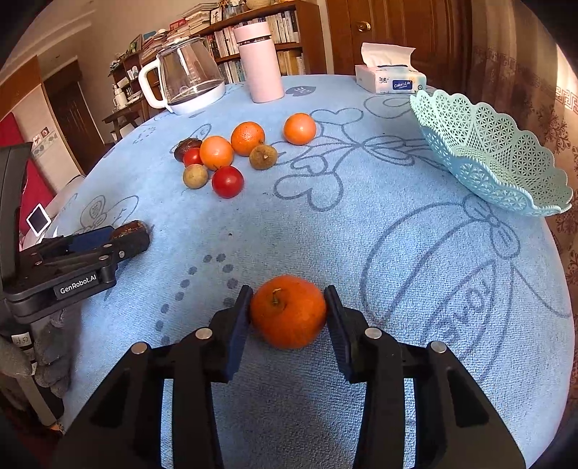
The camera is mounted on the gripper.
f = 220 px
I need the width of the orange @ (288, 308). (Unit: centimetres) approx. 3.4 cm
Say which is more distant from the camera: the orange @ (288, 308) or the tissue box @ (388, 70). the tissue box
What is the true 3D distance from the orange @ (288, 308) to the tissue box @ (388, 70)? (Unit: centimetres) approx. 44.1 cm
